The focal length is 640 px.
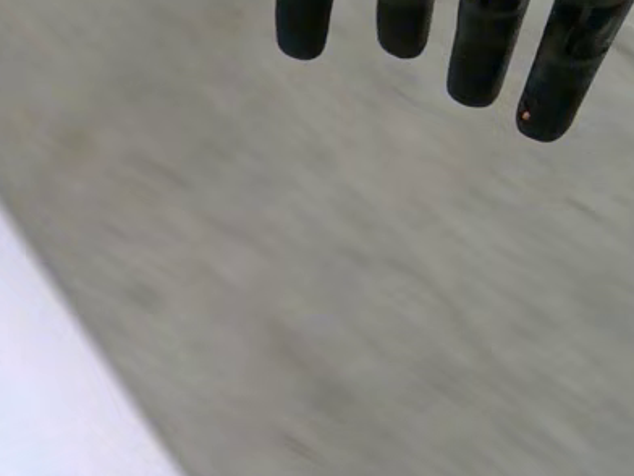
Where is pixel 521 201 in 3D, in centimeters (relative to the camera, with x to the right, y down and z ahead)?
(18.4, -3.2, 59.1)

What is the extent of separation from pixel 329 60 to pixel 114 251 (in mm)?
284

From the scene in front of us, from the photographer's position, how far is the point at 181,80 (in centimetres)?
65.0

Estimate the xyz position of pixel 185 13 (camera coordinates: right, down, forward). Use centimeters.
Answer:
(-13.5, -22.8, 65.9)

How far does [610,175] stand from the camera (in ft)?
1.915

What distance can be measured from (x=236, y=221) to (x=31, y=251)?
22.1 cm

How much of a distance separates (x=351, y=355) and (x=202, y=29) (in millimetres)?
357

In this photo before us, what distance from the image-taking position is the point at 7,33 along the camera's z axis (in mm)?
685

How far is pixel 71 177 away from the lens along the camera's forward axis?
652 mm

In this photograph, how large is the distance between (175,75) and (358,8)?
0.631ft

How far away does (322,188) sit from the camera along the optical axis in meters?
0.616

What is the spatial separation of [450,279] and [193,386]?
264mm

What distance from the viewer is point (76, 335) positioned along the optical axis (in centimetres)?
60.1

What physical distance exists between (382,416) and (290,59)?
354 millimetres

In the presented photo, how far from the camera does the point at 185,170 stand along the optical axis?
2.088ft

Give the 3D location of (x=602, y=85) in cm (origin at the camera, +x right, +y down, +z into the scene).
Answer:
(25.5, -13.6, 59.4)

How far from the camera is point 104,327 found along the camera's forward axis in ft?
2.051

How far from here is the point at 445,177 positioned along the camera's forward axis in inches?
23.70
